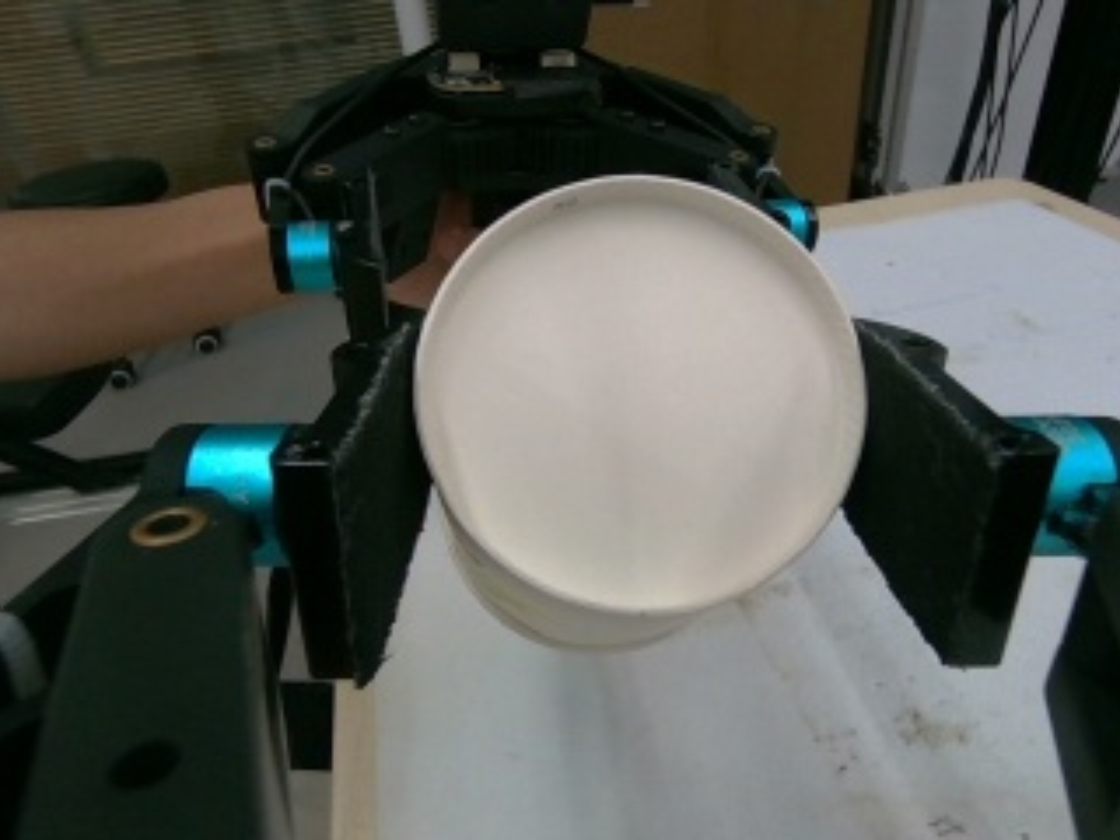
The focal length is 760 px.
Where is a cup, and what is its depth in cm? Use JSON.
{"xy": [642, 435], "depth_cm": 9.4}
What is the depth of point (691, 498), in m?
0.09
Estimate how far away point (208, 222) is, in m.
0.32
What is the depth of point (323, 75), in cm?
209.0
